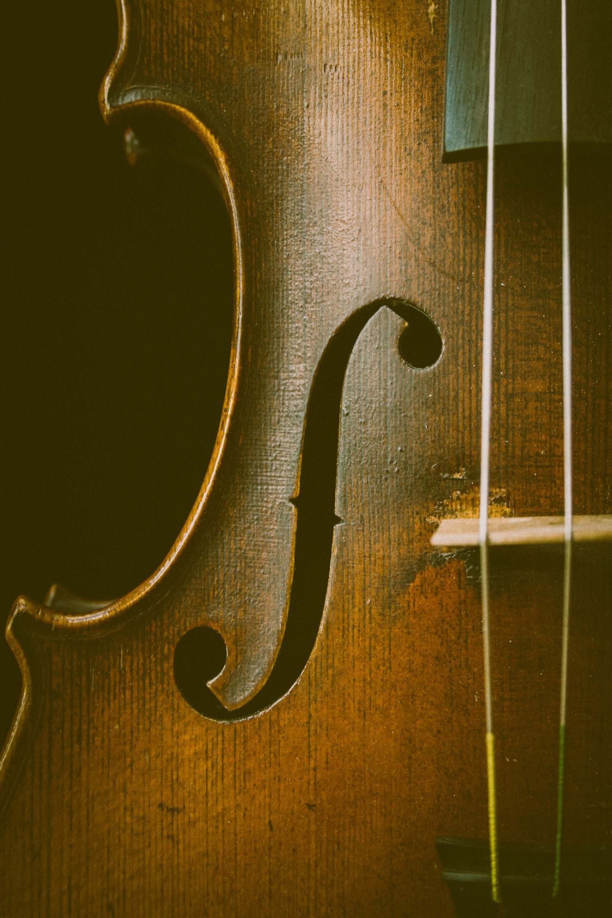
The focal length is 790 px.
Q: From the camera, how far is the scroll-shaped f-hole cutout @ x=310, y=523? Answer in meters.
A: About 0.130 meters.
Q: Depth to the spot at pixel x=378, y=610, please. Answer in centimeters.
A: About 12.6 centimeters.
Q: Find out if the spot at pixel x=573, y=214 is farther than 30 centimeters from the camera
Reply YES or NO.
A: NO.
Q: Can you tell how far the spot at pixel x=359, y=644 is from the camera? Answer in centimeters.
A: About 12.6 centimeters.
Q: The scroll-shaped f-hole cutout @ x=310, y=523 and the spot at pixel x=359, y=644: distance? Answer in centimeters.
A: About 2.1 centimeters.
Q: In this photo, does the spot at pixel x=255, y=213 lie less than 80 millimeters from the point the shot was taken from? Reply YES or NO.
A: NO.
